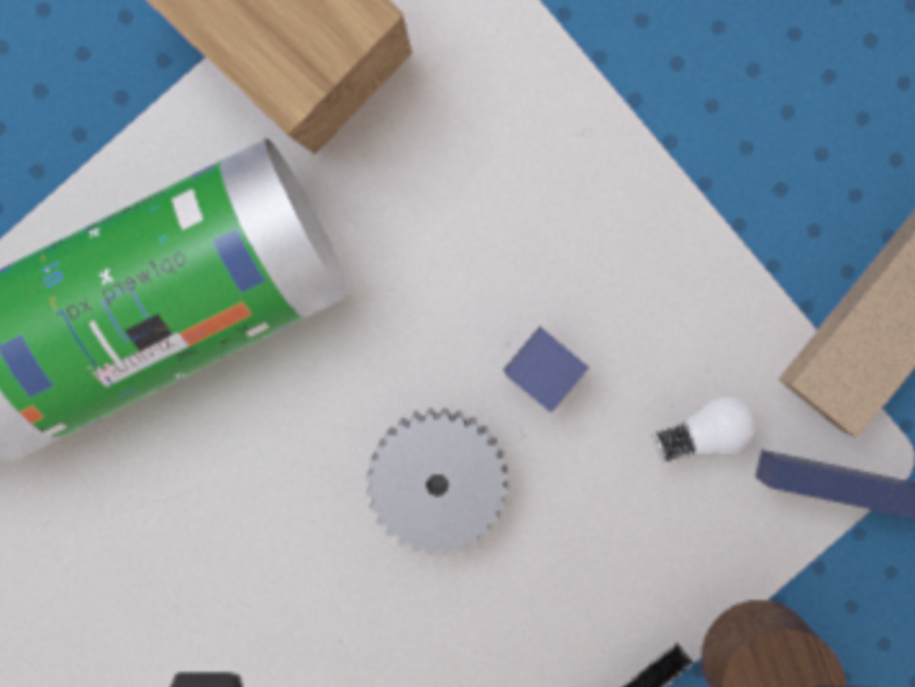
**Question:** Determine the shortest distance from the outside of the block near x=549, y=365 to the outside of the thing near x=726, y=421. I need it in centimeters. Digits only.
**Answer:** 3.3

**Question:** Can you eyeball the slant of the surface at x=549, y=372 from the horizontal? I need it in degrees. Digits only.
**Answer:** 0

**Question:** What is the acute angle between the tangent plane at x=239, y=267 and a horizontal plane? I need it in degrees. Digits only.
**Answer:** 14

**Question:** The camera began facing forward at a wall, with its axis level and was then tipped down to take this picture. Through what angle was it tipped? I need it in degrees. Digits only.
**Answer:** 85

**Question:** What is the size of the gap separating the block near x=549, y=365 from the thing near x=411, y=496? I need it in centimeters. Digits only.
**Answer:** 1.9

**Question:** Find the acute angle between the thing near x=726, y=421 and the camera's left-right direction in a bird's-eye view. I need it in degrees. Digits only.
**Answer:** 19

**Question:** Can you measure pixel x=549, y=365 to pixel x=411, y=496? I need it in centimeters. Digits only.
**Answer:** 6.3

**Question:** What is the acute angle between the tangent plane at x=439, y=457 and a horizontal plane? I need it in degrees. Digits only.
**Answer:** 0

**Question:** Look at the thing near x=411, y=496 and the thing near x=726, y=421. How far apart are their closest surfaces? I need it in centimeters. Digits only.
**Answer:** 5.1

